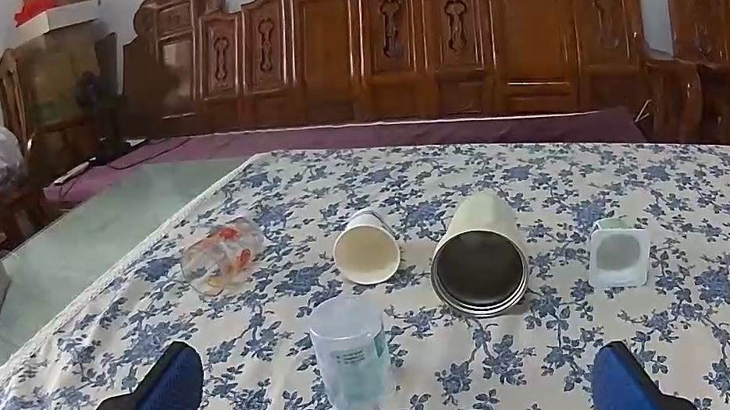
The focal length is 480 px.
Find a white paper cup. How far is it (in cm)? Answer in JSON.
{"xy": [367, 249], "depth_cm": 52.5}
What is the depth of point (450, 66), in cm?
150.9
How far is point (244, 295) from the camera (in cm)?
54.0
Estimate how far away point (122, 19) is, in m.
1.906
